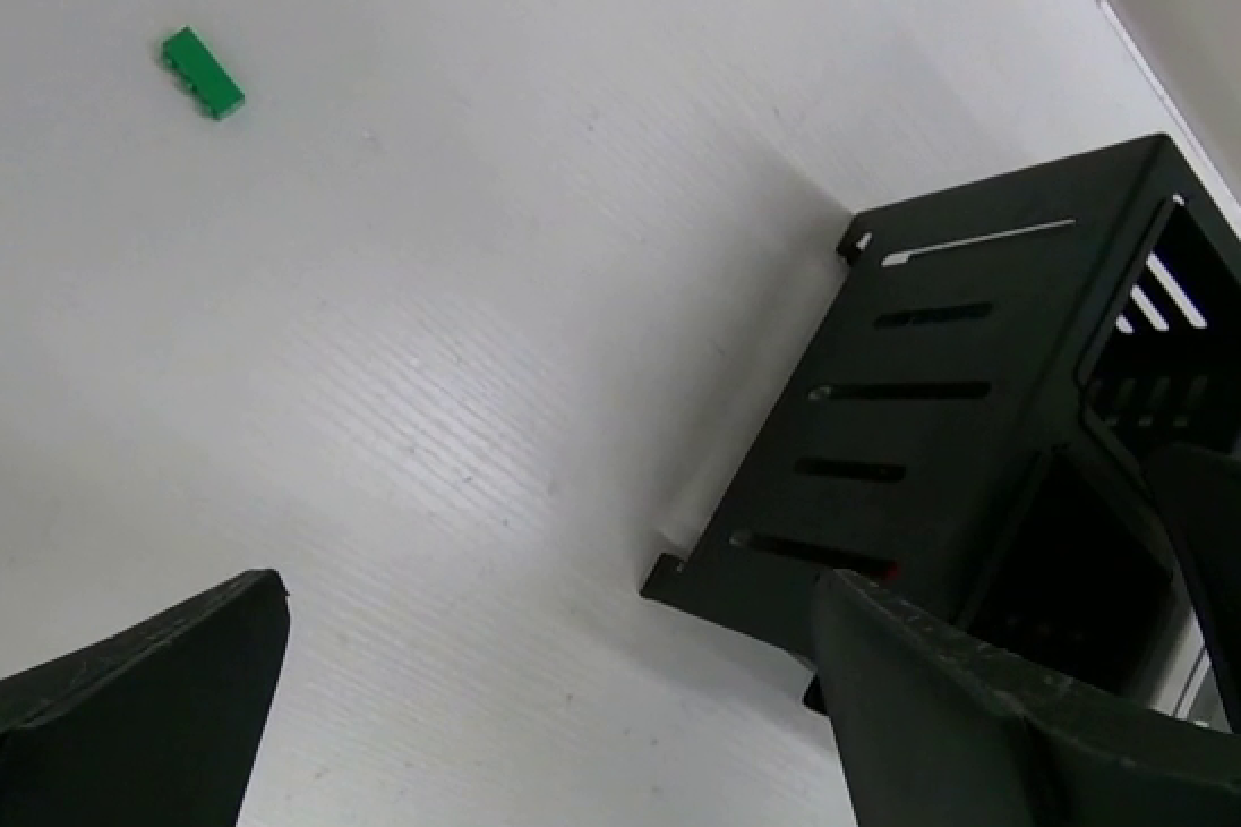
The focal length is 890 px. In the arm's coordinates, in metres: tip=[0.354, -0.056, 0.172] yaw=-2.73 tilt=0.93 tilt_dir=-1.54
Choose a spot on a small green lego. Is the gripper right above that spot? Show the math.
Small green lego: at (186, 55)
Spot straight below the gripper: (340, 521)
Error right in the image ~ -0.045 m
Error up in the image ~ 0.140 m
Image right, in the arm's axes = (cos(yaw), sin(yaw)) = (cos(-2.73), sin(-2.73)) = (-0.916, -0.400)
Image up, in the arm's axes = (-sin(yaw), cos(yaw)) = (0.400, -0.916)
Move = error right * image right + error up * image up = -0.045 * (-0.916, -0.400) + 0.140 * (0.400, -0.916) = (0.097, -0.110) m
New position = tip + move = (0.354, -0.056) + (0.097, -0.110) = (0.451, -0.166) m
Distance to move = sqrt(0.097**2 + (-0.110)**2) = 0.147 m
Lined up (within 0.02 m)? 0.147 >= 0.02, so no
